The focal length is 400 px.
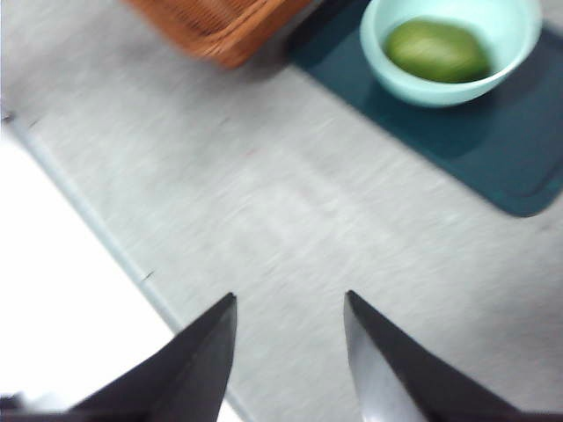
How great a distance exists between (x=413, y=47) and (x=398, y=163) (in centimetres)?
9.0

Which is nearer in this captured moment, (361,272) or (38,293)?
(361,272)

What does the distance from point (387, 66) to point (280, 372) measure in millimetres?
242

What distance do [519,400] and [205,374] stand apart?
0.841ft

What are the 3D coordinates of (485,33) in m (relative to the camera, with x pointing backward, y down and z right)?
(-0.326, -0.144, 0.161)

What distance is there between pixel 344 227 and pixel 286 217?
1.93 inches

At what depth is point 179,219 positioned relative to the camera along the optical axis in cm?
35.1

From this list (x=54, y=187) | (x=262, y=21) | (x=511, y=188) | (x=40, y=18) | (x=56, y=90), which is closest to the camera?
(x=511, y=188)

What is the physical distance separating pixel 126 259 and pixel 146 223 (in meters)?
0.04

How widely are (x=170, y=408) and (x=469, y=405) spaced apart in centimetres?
5.2

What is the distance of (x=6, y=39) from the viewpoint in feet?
1.56

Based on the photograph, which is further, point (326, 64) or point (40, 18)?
point (40, 18)

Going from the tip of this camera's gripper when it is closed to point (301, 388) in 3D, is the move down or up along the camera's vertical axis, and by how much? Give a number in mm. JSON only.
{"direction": "down", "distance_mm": 100}

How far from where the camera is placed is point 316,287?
1.013 feet

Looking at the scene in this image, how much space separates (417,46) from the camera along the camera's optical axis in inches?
11.97

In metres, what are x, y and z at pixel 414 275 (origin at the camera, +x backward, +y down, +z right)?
(-0.298, 0.049, 0.095)

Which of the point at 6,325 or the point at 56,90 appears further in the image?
the point at 56,90

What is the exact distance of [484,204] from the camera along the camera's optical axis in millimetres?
306

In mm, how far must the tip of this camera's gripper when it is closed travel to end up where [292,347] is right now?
190

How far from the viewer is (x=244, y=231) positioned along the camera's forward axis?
0.34 m

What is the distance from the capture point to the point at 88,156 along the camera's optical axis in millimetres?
394

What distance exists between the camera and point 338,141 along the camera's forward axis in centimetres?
34.7

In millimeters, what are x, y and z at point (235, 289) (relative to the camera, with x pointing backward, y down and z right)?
(-320, 65, -43)

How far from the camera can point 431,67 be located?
30.2 cm

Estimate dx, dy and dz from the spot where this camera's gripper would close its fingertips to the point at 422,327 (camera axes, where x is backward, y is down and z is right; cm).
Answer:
(-16.3, 5.5, 9.5)

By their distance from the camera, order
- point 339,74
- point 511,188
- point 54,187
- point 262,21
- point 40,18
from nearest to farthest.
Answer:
1. point 511,188
2. point 262,21
3. point 339,74
4. point 54,187
5. point 40,18

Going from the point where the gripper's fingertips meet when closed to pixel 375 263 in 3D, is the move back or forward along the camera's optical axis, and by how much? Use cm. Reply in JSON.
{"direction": "forward", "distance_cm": 18.4}
